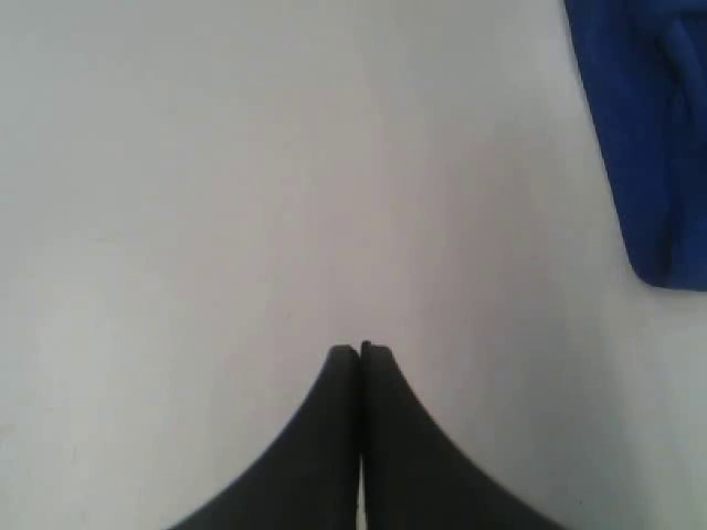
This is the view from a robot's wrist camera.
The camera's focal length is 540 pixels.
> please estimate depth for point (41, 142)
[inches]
about 10.7 inches
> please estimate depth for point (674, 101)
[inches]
about 12.3 inches
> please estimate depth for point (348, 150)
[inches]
about 11.6 inches
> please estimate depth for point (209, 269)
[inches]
about 10.4 inches
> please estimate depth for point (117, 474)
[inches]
about 9.1 inches
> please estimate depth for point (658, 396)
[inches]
about 10.9 inches
